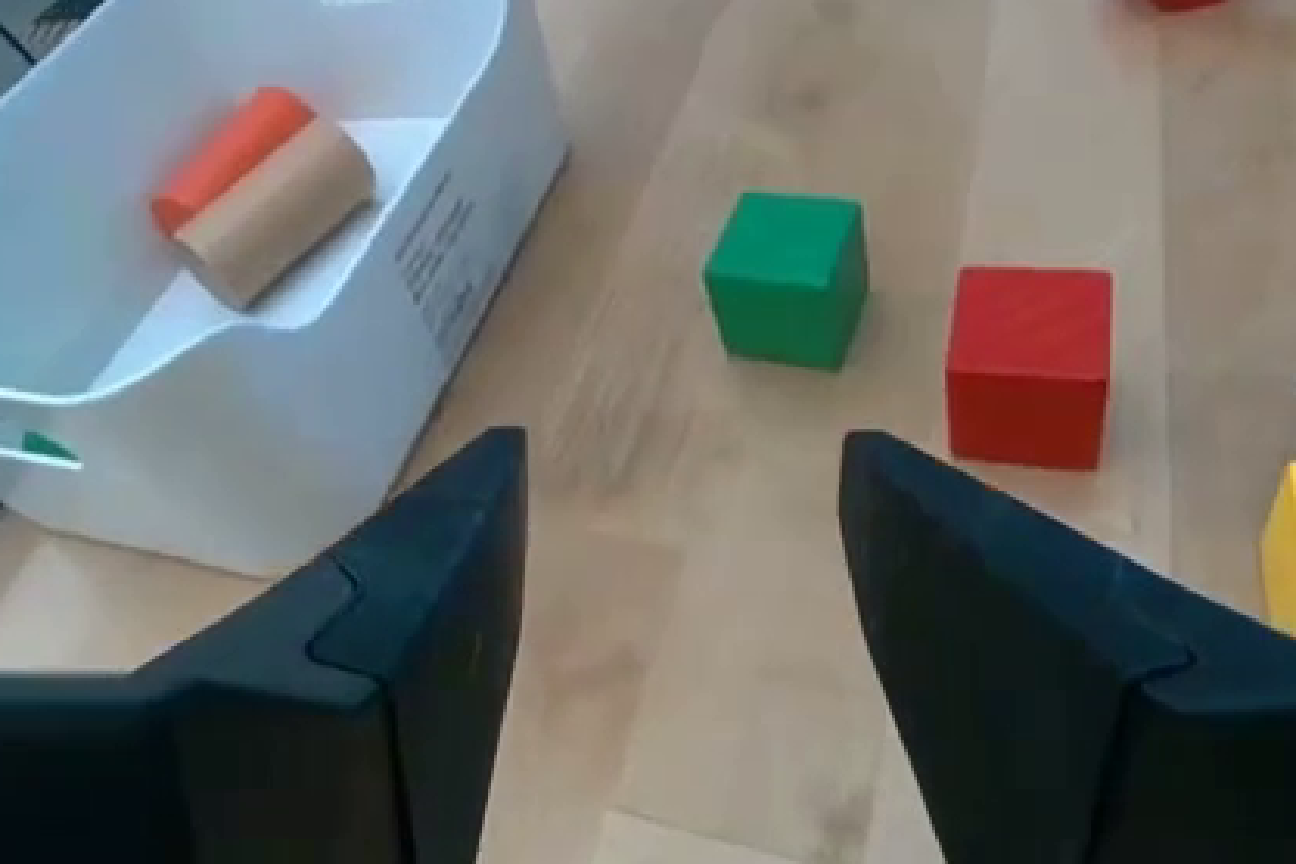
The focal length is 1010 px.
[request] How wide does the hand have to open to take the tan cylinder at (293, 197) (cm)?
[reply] 2.9 cm
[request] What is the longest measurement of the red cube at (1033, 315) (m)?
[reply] 0.041 m
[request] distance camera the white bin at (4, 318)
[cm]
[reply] 29.0 cm
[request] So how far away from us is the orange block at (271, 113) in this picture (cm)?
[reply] 34.3 cm
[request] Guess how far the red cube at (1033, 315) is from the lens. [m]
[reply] 0.201 m
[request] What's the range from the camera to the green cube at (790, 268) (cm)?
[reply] 22.9 cm
